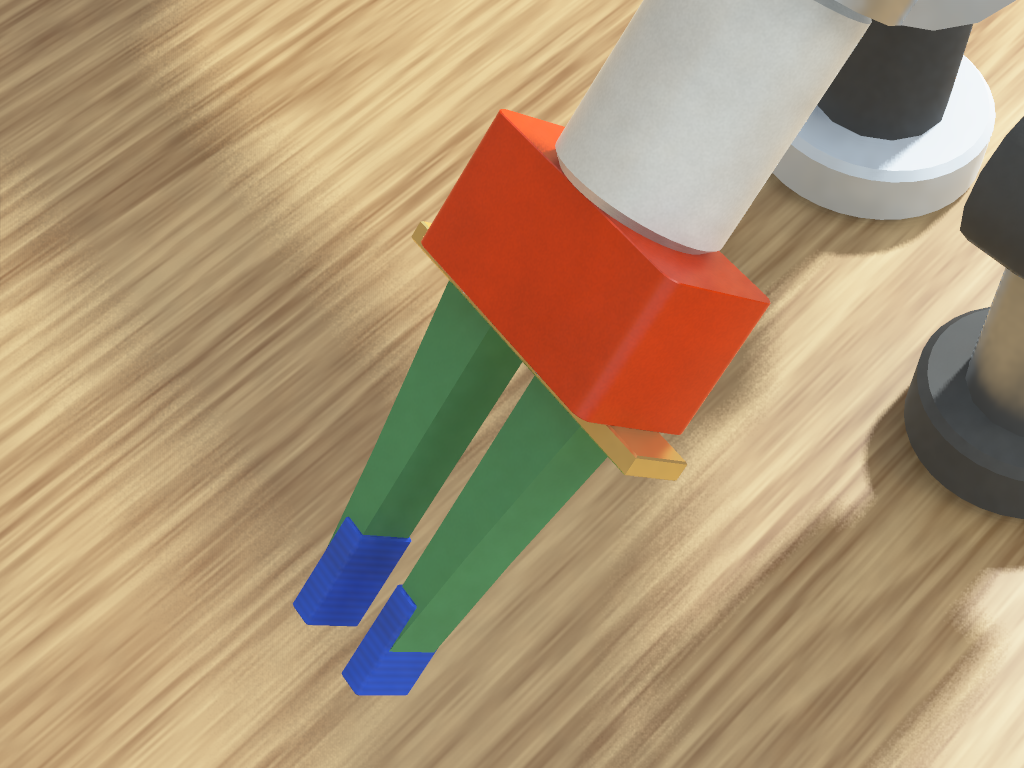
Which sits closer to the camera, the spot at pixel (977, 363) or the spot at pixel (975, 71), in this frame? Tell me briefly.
The spot at pixel (977, 363) is closer to the camera.
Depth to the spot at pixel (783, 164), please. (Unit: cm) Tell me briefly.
I'd say 103.7 centimeters.
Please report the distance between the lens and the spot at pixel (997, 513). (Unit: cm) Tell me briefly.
I'd say 92.4 centimeters.
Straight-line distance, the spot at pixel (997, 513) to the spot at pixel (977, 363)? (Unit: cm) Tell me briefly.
approx 6.9 centimeters
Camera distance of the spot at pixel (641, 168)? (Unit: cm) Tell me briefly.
Its depth is about 48.1 centimeters.
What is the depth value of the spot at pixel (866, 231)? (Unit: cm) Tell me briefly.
It's about 103.3 centimeters away.
